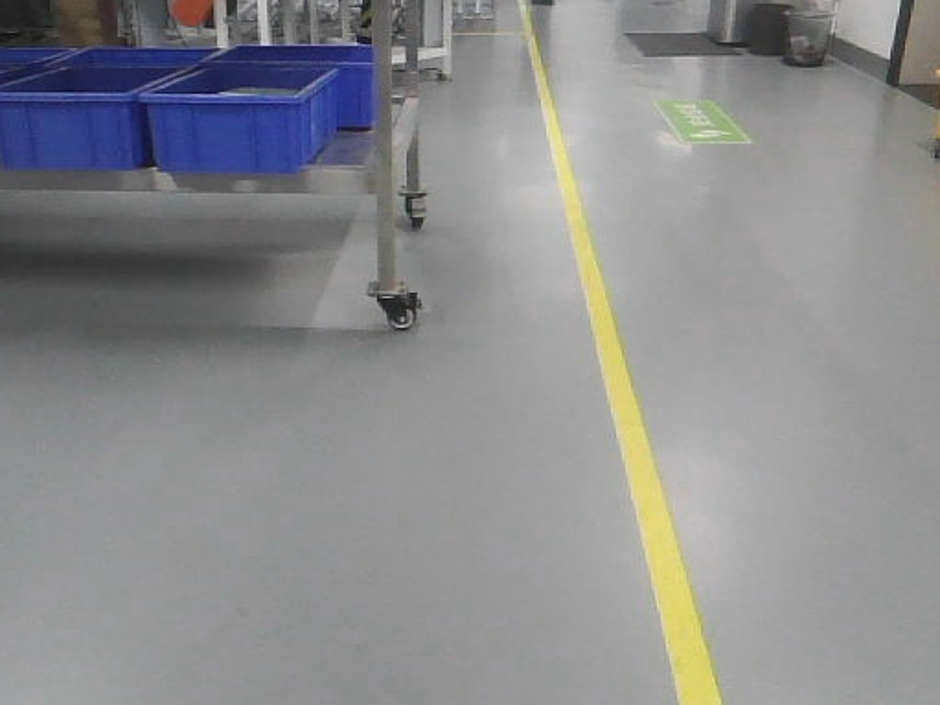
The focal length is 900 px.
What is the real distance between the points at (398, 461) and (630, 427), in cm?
45.2
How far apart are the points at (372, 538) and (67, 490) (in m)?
0.563
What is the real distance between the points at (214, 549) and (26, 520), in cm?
34.9
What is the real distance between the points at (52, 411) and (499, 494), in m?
0.978
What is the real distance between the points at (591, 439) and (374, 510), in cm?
45.3
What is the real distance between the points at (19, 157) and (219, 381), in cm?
71.0
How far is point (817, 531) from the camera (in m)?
1.470
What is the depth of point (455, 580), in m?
1.379
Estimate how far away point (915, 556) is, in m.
1.384
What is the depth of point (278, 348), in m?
2.093
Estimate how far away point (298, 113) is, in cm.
199.6
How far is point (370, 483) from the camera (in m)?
1.614
